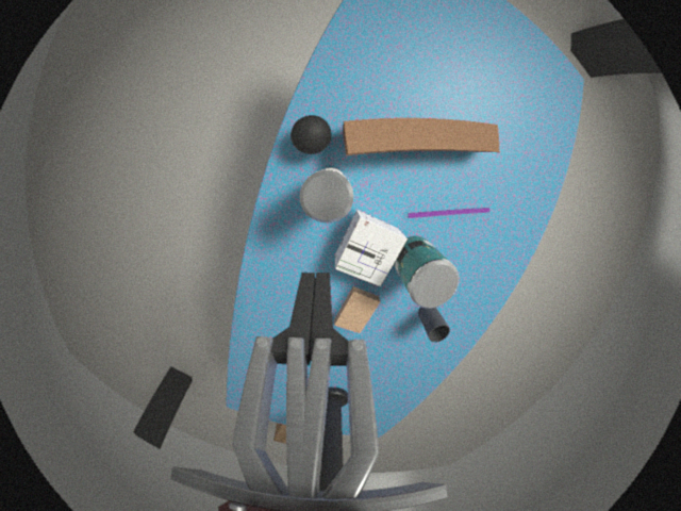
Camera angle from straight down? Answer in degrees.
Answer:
23
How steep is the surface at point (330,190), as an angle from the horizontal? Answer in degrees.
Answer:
0
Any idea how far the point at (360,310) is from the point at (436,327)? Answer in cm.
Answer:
15.8
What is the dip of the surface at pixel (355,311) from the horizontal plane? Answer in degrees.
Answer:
0
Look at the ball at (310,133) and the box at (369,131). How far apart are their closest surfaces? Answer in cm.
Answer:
1.7
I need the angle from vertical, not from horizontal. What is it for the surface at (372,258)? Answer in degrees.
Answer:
90
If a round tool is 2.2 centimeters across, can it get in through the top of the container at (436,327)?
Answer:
yes
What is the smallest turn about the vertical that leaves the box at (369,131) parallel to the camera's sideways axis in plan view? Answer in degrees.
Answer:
7
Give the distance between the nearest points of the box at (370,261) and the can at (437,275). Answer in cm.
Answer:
1.1
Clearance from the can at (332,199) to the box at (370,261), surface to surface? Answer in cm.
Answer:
3.0
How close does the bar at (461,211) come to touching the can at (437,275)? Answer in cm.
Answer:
3.1
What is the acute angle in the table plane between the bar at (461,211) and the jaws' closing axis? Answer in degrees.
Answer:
8
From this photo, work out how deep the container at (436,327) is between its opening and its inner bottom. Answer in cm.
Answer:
6.6
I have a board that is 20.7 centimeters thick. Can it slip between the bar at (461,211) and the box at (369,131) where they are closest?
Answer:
no
